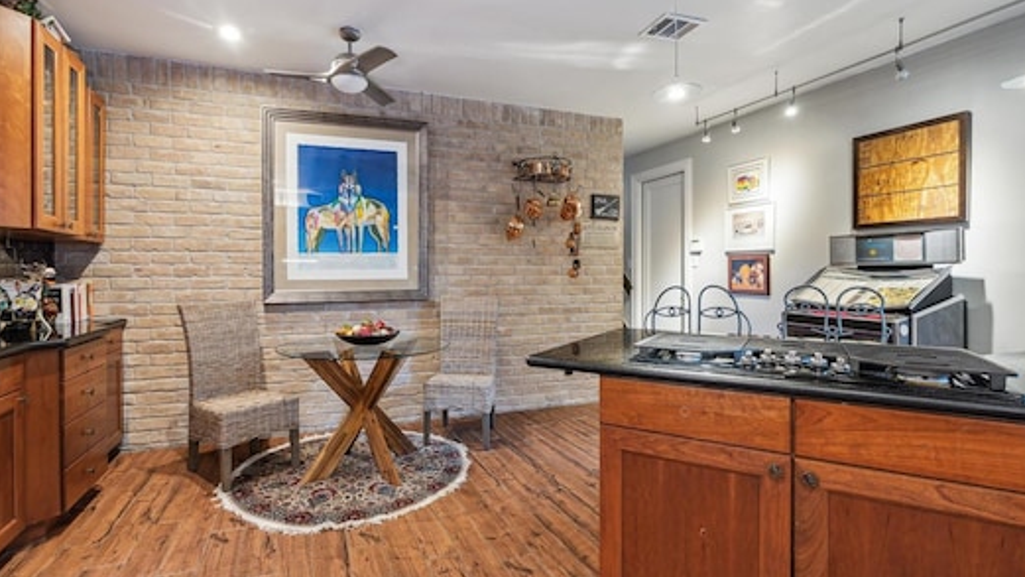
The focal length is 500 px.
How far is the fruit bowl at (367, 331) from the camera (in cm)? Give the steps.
Edge pixels: (335, 335), (399, 330)
Physical size ≈ 38.1 cm
Apparent size = √((399 - 335)² + (335 - 330)²) = 64 px
Distance = focal length × physical size / apparent size = 500 × 38.1 / 64 = 297.7 cm
